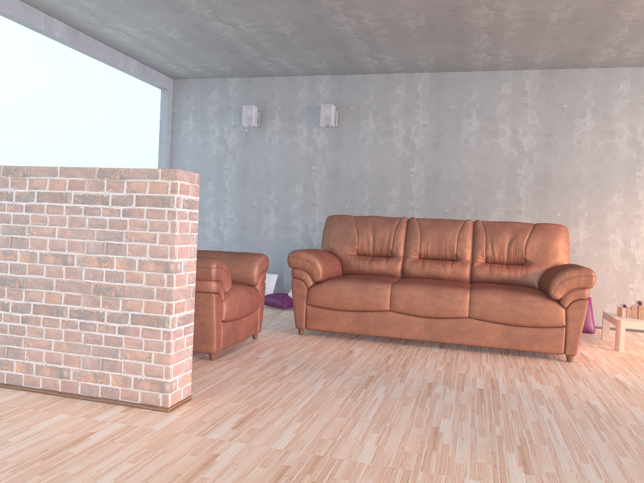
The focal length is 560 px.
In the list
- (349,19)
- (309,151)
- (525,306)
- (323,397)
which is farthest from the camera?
(309,151)

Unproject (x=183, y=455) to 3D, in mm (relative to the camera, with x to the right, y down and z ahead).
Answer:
(-492, 763, 1988)

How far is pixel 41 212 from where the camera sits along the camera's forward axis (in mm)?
2595

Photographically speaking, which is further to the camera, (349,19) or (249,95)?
(249,95)

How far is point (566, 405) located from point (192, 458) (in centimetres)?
188

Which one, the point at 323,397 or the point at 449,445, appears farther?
the point at 323,397

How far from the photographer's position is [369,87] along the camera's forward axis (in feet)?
19.3

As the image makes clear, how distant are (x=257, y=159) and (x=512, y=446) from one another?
4596 millimetres

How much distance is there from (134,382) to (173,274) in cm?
52

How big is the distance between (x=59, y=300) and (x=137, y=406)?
2.02 feet

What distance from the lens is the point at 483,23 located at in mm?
4313

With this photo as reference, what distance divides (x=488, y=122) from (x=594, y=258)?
1.65 meters

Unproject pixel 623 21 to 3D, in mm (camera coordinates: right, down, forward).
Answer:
(2240, -1633, 4142)

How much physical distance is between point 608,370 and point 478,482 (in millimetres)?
2185

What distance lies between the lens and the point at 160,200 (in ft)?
7.96

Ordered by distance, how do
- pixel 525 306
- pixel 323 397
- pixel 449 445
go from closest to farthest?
pixel 449 445, pixel 323 397, pixel 525 306

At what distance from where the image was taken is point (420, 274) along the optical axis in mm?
4597

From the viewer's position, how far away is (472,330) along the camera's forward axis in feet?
12.9

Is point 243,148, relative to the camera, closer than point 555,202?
No

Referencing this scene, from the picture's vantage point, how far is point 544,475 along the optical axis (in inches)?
77.3

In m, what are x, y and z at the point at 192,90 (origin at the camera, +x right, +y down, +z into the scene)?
(-1.49, -1.73, 6.42)

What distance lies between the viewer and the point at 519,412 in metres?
2.66

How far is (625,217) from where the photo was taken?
524 cm
